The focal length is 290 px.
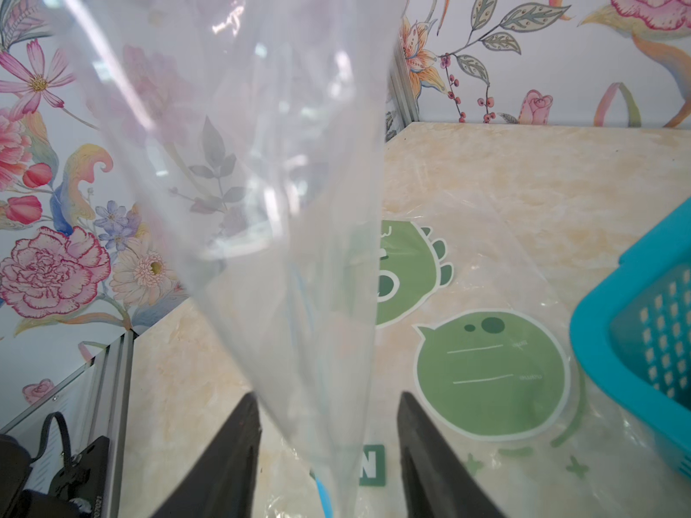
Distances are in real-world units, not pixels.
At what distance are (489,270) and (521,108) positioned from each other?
33.5cm

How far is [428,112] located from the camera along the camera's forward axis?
0.647m

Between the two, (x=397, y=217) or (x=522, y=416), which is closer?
(x=522, y=416)

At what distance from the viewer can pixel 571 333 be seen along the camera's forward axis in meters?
0.144

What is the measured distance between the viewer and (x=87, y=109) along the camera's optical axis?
407 mm

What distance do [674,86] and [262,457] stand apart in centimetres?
58.5

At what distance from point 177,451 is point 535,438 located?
34.5 centimetres

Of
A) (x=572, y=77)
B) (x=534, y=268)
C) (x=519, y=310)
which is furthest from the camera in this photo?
(x=572, y=77)

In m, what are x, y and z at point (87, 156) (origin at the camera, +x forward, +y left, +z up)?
(0.426, 0.401, 0.148)

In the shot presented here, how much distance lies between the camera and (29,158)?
392 mm

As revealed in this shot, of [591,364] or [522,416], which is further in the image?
[522,416]

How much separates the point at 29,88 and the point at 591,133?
755 millimetres

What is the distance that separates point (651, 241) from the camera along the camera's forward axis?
156 mm

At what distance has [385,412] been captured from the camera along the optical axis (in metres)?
0.257

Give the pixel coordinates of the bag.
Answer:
[264,178]

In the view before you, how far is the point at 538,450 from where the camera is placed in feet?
0.663

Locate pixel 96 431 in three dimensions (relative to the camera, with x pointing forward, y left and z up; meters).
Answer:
(0.390, 0.342, -0.220)

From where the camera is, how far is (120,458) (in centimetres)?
34.1
